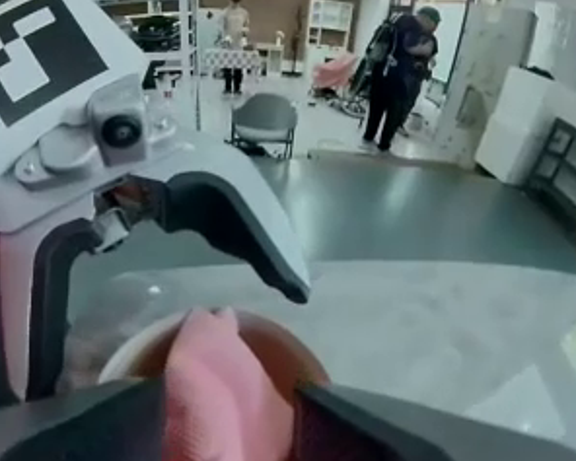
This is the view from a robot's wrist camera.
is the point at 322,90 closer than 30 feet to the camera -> yes
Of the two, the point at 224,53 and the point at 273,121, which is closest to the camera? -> point at 273,121
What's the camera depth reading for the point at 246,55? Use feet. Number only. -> 13.8
